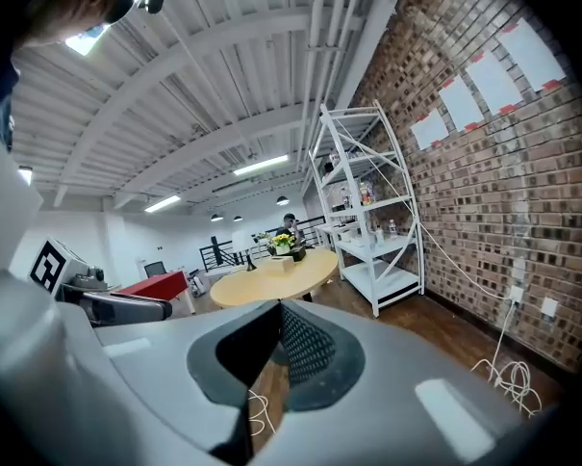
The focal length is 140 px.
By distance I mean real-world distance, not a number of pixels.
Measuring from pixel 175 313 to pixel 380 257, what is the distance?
11.329 ft

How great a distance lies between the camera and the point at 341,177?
1.573 metres

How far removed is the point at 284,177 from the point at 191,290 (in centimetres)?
387.1

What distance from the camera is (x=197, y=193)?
3575mm

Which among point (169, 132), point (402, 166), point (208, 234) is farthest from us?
point (208, 234)

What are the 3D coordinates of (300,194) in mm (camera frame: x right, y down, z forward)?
(312, -1245, 4508)

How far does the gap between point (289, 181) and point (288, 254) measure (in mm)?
3730

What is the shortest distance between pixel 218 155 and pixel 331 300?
3.279 meters

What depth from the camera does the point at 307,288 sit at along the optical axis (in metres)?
0.637

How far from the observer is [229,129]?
1853 mm

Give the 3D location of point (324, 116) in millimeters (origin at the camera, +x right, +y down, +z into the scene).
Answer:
(290, -964, 982)

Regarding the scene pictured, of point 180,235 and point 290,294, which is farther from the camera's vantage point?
point 180,235

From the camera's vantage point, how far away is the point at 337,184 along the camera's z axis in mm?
2758

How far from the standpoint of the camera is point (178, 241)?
3984mm

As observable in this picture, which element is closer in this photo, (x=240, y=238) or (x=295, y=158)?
(x=240, y=238)

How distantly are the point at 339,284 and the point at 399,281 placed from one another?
2.656 ft

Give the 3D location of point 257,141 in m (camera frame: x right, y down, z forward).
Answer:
(-0.660, -1.841, 2.537)

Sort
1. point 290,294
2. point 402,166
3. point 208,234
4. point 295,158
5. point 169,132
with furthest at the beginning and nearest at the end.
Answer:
point 208,234
point 295,158
point 169,132
point 402,166
point 290,294

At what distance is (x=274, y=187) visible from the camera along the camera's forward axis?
4.396m

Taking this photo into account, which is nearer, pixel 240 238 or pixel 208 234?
pixel 240 238

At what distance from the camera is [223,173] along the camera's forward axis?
3.517m

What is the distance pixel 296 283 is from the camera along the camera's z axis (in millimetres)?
724

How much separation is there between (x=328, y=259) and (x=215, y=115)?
238.4 centimetres
